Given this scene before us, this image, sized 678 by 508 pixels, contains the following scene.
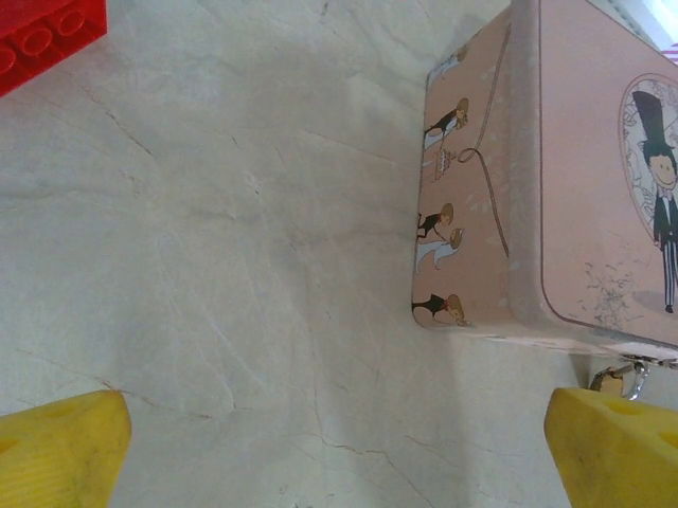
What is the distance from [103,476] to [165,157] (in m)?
0.142

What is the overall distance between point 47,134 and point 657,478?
216 millimetres

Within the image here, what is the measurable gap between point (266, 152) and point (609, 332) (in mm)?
178

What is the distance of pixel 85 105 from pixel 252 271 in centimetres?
10.2

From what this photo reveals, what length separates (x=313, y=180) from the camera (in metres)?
0.222

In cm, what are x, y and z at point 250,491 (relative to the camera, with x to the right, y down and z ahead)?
(-3.6, 10.4, 18.1)

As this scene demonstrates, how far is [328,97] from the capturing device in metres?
0.236

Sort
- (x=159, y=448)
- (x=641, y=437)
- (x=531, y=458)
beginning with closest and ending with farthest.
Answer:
(x=641, y=437)
(x=159, y=448)
(x=531, y=458)

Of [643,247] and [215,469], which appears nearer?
[215,469]

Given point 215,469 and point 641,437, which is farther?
point 215,469

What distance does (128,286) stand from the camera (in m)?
0.174

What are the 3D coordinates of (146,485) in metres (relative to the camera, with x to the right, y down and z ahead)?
(-0.074, 0.092, 0.164)

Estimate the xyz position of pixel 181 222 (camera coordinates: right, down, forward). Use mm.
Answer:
(-69, -15, 188)

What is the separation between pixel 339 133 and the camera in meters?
0.235

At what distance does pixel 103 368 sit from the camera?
16.4 centimetres

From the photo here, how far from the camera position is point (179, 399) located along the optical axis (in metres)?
0.175

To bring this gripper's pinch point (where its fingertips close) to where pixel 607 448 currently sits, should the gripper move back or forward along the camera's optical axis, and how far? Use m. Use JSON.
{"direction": "back", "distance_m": 0.019}

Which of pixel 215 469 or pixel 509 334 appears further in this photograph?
pixel 509 334

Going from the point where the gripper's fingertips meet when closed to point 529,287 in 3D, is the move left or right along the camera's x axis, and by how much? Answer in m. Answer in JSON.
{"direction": "right", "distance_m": 0.077}

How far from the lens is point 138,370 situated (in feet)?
0.557

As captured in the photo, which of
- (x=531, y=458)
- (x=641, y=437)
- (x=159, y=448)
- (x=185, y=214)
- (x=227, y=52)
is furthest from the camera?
(x=531, y=458)

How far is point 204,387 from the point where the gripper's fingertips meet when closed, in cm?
10.6

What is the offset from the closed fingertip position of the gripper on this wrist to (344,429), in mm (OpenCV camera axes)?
(5, 51, 112)

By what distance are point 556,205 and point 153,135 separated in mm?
181

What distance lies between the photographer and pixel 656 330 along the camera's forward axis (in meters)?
0.192

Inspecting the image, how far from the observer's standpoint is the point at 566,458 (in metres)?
0.087

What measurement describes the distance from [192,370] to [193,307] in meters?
0.027
